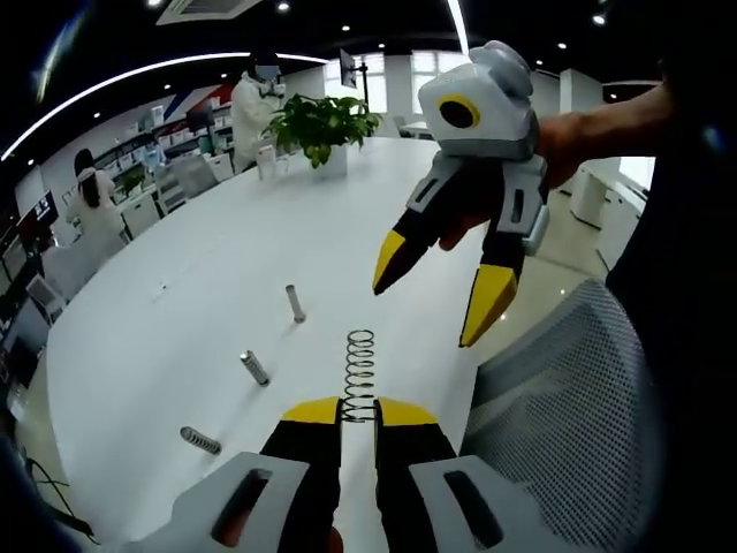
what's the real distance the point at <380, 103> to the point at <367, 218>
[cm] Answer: 544.3 cm.
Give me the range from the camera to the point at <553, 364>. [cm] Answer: 16.1 cm.
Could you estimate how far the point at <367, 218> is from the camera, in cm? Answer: 54.4 cm.
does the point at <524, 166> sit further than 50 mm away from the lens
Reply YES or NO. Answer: YES.
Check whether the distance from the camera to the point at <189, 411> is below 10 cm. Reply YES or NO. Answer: NO.
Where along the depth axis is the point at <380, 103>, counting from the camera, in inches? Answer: 168.7 in.
